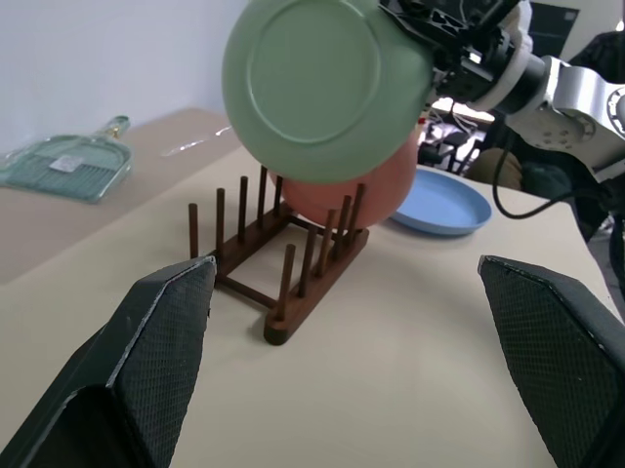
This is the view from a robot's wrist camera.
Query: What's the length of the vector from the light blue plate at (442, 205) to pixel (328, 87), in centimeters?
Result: 36.9 centimeters.
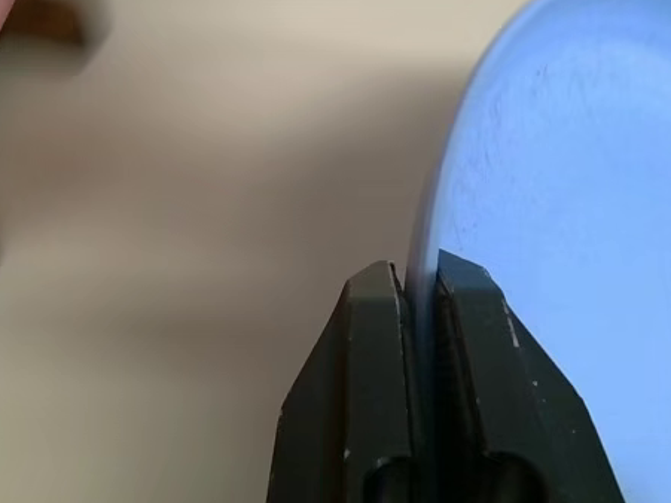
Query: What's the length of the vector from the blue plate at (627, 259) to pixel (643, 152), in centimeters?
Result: 3.4 centimeters.
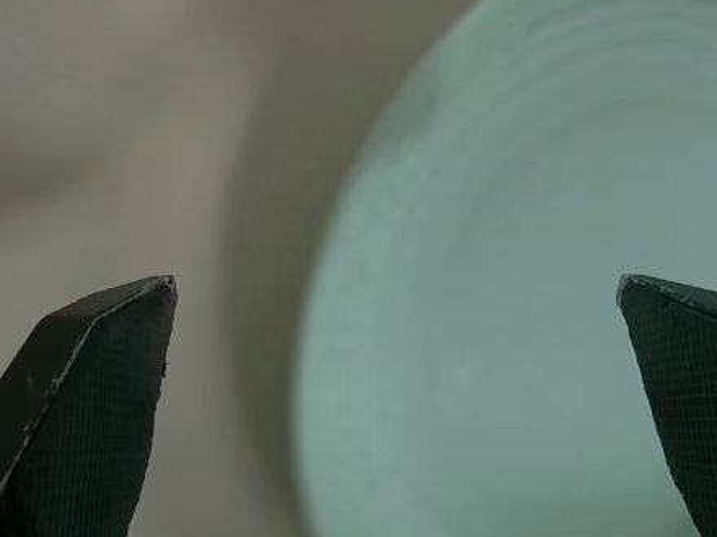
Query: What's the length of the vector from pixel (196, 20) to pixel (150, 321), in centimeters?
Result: 5.5 centimeters.
